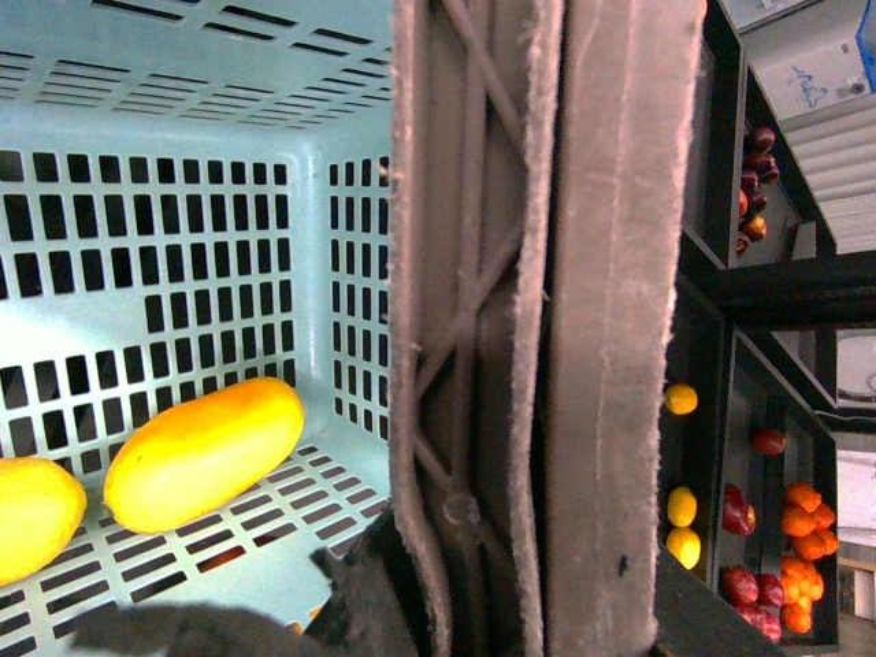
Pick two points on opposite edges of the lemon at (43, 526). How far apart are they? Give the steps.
Real span: about 5.0 cm
Opposite edges: (43, 459), (43, 567)
Span in the image = 567 - 459 = 108 px
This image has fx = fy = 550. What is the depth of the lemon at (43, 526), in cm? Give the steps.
Distance = focal length * real span / span in the image = 550 * 5.0 / 108 = 25.5 cm
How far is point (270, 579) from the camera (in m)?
0.26
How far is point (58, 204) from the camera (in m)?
0.26
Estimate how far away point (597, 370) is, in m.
0.07
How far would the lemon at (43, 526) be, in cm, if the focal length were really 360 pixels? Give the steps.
Distance = focal length * real span / span in the image = 360 * 5.0 / 108 = 16.7 cm
